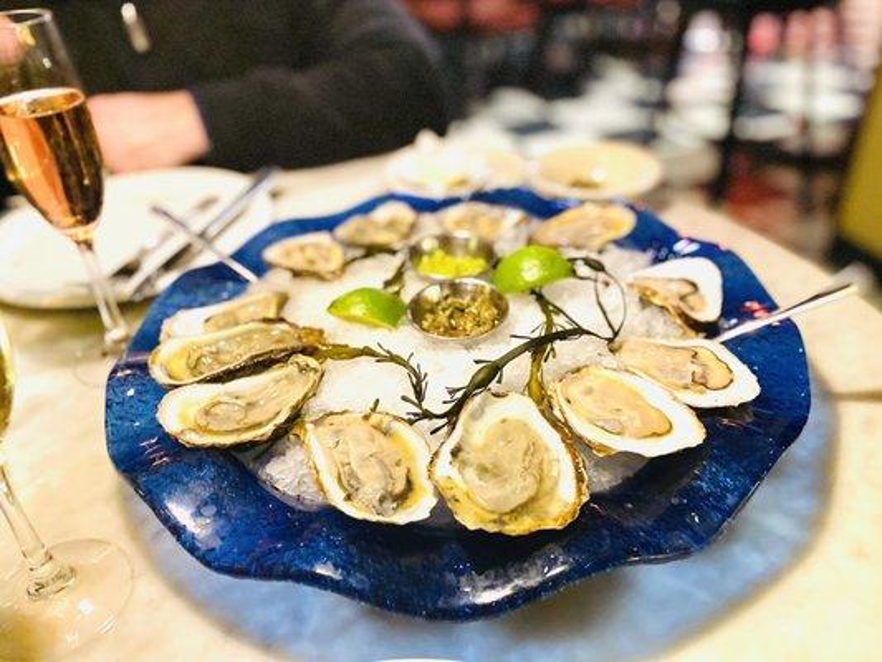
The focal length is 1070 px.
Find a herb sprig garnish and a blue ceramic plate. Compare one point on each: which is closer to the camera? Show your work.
Herb sprig garnish: pixel (497, 366), depth: about 58.9 cm
Blue ceramic plate: pixel (454, 551), depth: about 52.5 cm
Depths: 52.5 < 58.9
Answer: blue ceramic plate
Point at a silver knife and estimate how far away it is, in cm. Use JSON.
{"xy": [206, 232], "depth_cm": 79.5}
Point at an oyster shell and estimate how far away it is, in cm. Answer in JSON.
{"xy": [229, 351], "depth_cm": 64.2}
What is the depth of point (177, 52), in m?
1.130
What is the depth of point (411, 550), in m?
0.529
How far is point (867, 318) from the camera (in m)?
0.690
